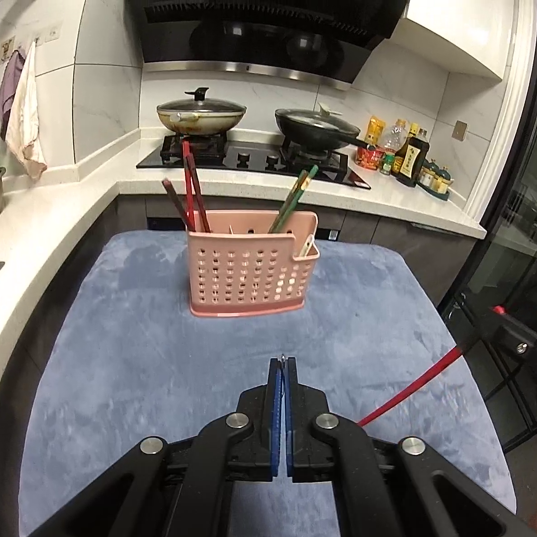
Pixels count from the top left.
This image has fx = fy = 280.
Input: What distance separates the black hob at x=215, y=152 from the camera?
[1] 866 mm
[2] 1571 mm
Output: 1
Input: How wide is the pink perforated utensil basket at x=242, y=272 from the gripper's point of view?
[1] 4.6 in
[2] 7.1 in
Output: 2
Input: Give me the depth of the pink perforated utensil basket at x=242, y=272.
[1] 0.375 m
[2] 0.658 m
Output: 1
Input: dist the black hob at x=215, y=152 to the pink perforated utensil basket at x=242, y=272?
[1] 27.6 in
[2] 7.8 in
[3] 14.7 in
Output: 1
